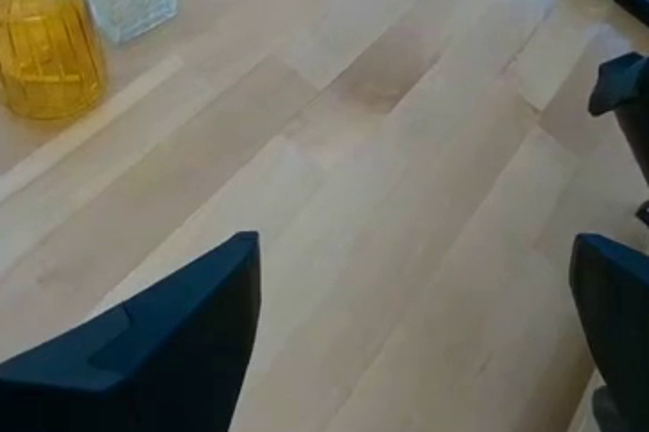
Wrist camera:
Estimate how much forward motion is left before the fingertips draw level with the amber vase at <43, 60>.
(A) 147 millimeters
(B) 322 millimeters
(C) 476 millimeters
(D) 218 millimeters
(D)
In the left-right direction, how far is the amber vase at <43, 60> from the fingers?
(A) 185 millimeters to the left
(B) 185 millimeters to the right
(A)
